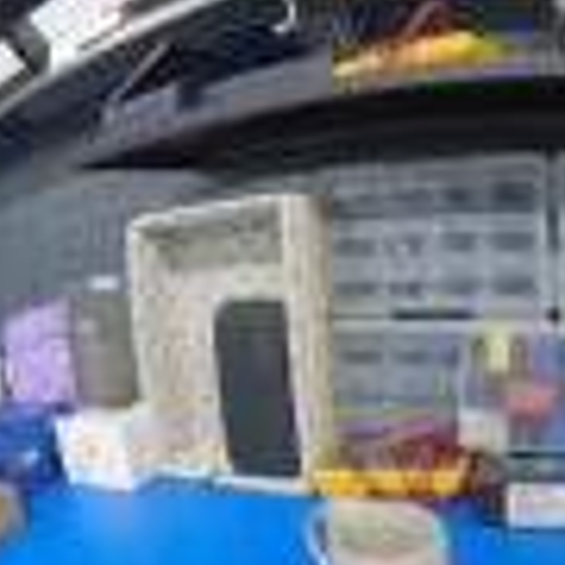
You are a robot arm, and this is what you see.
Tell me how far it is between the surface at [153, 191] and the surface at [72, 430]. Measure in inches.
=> About 18.3in apart.
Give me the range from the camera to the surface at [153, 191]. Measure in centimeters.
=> The depth is 100.9cm.
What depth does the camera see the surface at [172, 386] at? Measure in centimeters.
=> I'd say 77.4cm.
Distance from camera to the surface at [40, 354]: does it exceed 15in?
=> Yes.
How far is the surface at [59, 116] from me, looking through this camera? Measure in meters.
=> Around 1.135m.
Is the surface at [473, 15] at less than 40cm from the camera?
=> No.
